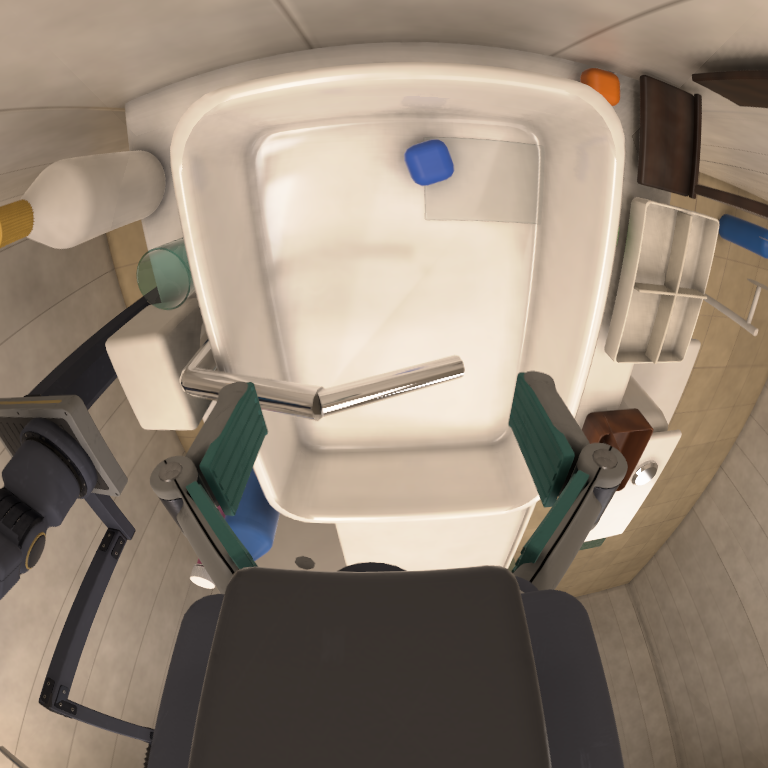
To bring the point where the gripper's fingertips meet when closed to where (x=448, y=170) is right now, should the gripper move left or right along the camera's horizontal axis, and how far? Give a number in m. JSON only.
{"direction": "right", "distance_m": 0.058}

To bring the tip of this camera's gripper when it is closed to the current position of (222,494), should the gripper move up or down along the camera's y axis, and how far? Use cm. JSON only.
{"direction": "down", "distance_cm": 2.7}

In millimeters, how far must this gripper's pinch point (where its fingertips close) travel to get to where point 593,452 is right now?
75

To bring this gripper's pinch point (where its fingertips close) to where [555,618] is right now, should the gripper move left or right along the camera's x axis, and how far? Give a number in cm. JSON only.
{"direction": "right", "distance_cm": 2.6}

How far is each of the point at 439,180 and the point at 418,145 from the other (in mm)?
39

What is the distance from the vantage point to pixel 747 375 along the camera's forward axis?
4.778 feet

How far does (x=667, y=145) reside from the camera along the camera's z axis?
0.25m

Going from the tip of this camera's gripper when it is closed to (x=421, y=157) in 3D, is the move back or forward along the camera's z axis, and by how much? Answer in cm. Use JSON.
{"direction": "forward", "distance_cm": 14.7}

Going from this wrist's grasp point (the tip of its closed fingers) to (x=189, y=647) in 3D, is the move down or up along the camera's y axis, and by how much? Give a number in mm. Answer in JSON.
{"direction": "down", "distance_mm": 34}

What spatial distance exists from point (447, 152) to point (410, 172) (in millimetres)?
40

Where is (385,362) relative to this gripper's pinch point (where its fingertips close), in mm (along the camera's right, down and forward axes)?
(1, -33, 312)

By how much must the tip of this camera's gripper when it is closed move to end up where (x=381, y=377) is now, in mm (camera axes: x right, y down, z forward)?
(-3, -12, 141)

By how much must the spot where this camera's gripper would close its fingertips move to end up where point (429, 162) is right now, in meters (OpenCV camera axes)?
(0.040, -0.205, 0.150)

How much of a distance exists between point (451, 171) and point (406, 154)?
0.04 m

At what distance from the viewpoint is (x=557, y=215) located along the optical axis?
31.0cm

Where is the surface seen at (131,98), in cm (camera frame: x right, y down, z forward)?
(-28.7, -32.4, 25.5)

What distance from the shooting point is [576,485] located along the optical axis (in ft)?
0.27

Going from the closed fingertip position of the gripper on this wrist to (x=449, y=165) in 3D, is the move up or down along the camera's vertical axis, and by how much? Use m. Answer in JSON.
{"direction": "up", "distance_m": 0.205}

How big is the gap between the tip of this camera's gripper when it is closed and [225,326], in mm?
227

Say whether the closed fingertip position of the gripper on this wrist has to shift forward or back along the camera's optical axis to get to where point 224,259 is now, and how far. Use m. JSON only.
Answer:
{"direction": "forward", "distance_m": 0.156}
